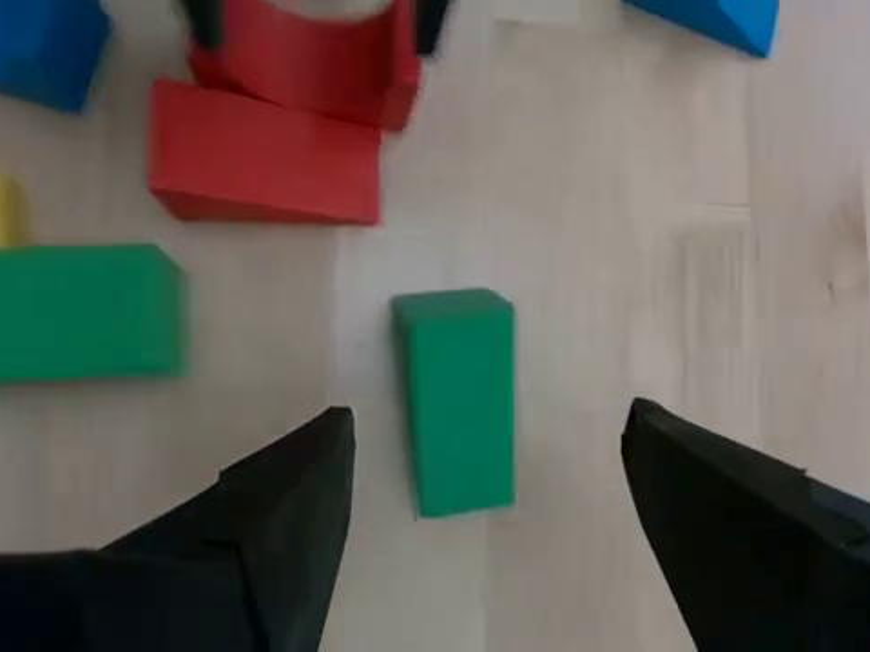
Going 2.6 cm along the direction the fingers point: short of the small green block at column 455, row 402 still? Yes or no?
yes
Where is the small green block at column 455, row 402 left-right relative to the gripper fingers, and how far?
0.6 cm left
